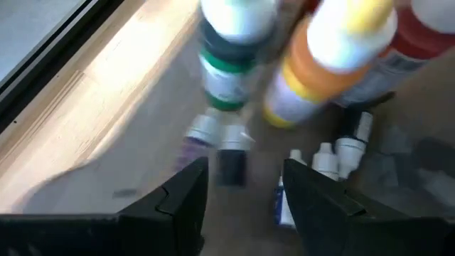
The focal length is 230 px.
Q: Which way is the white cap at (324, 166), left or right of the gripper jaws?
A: Hmm, right.
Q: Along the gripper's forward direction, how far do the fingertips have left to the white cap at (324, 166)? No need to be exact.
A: 0.03 m ahead.
